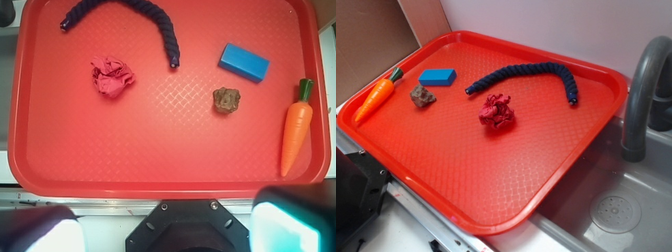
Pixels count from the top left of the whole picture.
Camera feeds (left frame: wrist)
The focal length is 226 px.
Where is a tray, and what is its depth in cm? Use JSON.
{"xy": [166, 166], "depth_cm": 28.8}
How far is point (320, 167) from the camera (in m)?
0.277
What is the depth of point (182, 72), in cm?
30.1
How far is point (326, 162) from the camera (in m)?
0.275
